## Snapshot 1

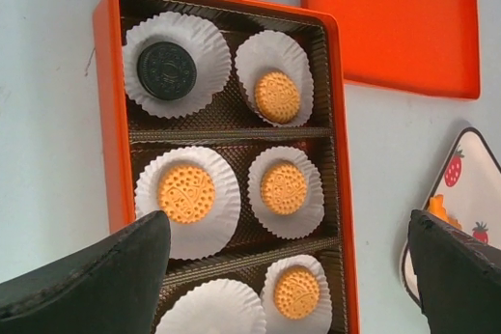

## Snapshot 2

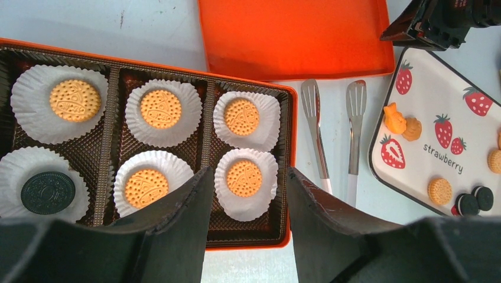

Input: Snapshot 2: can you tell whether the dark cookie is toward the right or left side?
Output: left
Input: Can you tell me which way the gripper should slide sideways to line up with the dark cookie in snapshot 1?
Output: left
